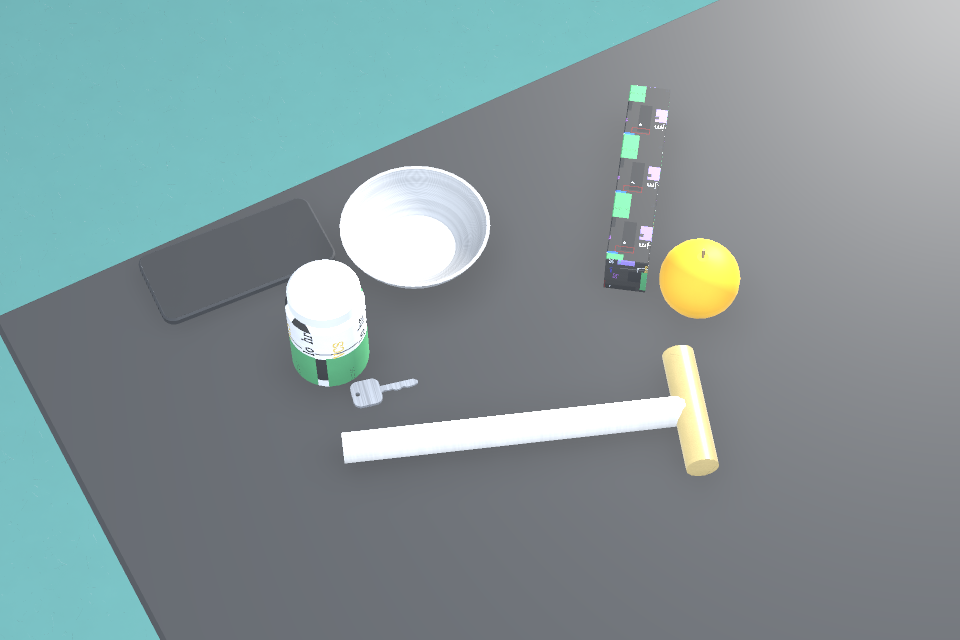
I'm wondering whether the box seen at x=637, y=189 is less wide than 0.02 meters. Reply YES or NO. NO
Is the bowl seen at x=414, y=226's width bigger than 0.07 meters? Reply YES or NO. YES
